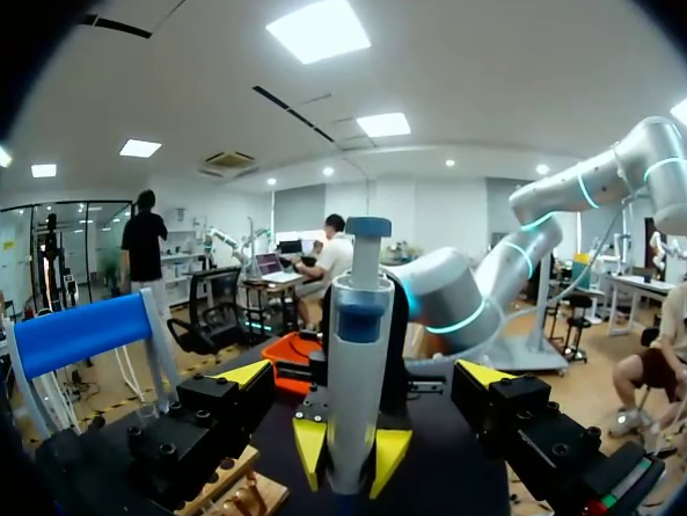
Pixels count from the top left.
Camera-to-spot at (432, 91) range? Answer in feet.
6
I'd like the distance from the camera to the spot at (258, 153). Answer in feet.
12
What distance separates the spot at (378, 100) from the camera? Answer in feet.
7
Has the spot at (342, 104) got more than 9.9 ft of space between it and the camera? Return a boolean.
false
